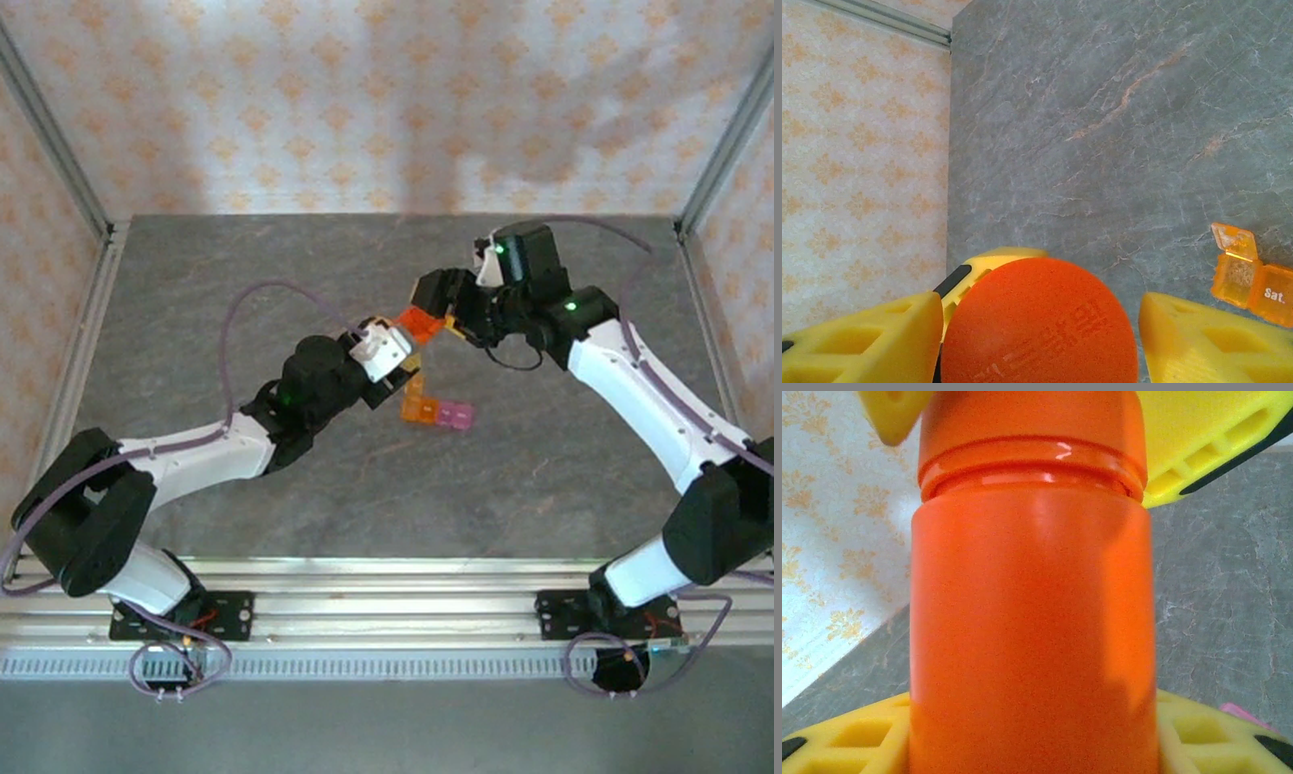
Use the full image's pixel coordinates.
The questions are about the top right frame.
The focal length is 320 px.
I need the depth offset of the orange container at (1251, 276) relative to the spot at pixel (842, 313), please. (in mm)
-391

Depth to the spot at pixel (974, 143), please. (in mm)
608

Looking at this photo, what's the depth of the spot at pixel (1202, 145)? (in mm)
291

